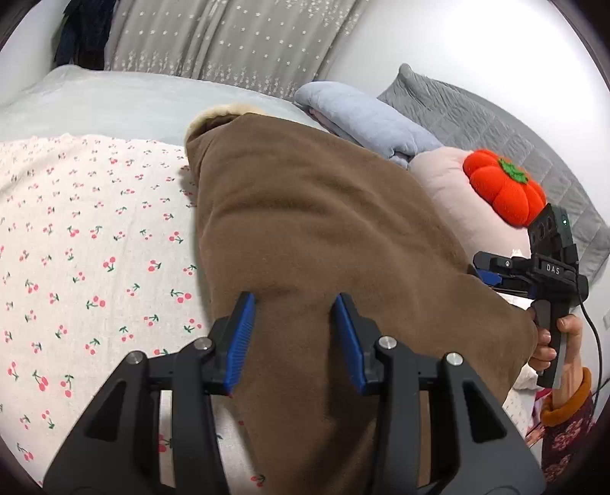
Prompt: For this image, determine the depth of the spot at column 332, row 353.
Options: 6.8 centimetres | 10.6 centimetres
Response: 10.6 centimetres

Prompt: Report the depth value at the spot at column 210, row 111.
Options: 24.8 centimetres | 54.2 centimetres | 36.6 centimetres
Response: 24.8 centimetres

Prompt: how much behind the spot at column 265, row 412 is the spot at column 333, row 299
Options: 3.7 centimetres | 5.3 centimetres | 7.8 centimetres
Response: 3.7 centimetres

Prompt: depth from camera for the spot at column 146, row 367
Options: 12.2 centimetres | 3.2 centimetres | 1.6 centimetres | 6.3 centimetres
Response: 6.3 centimetres

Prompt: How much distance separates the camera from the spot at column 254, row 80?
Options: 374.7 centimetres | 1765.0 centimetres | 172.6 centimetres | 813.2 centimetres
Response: 172.6 centimetres

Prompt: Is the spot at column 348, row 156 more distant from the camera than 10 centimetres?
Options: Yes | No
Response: Yes

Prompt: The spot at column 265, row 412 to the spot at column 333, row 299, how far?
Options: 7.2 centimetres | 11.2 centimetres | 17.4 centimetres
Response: 7.2 centimetres

